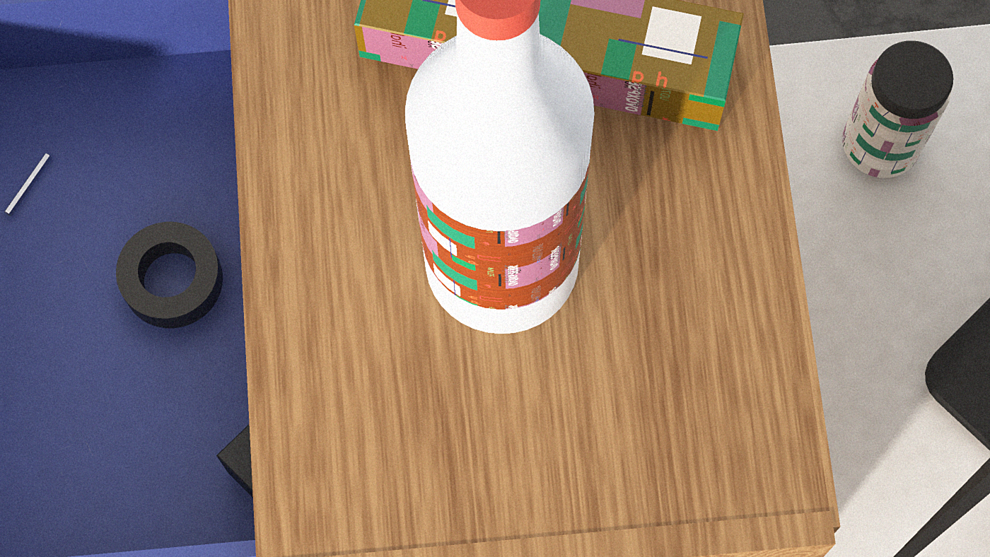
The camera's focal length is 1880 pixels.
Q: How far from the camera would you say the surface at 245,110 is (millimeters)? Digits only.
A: 960
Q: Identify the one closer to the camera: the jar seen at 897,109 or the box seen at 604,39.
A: box
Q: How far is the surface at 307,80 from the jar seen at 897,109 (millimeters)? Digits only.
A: 546
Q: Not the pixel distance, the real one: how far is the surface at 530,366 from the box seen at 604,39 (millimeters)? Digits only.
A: 165
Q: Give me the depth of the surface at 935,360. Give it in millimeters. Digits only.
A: 1415
